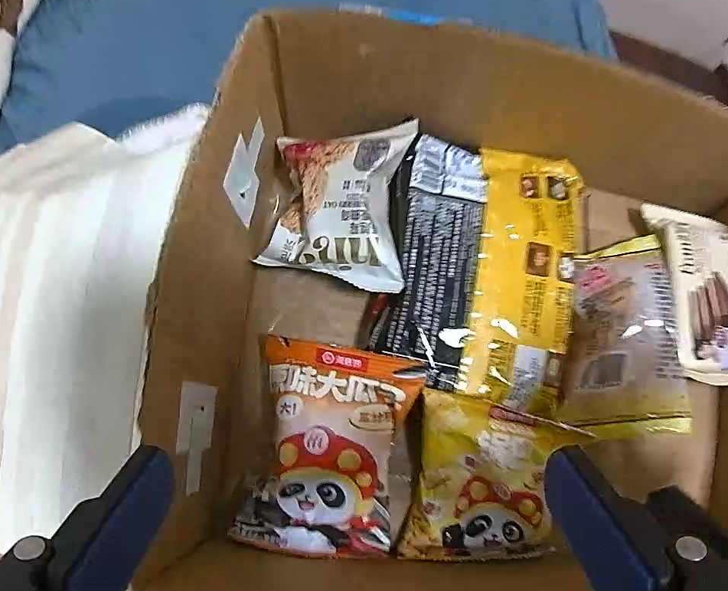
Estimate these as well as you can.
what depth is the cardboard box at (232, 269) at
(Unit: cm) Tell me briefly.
The camera sees the cardboard box at (232, 269) at a depth of 22.0 centimetres.

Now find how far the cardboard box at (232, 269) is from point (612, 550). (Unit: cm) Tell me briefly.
The segment joining point (612, 550) and the cardboard box at (232, 269) has a length of 19.6 centimetres.

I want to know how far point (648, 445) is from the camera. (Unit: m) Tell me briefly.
The distance between the lens and point (648, 445) is 0.235 metres.

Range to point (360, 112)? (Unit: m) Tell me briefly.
Measured from the camera, point (360, 112) is 0.250 metres away.

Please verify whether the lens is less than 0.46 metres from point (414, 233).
yes

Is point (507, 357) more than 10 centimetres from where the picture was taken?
yes

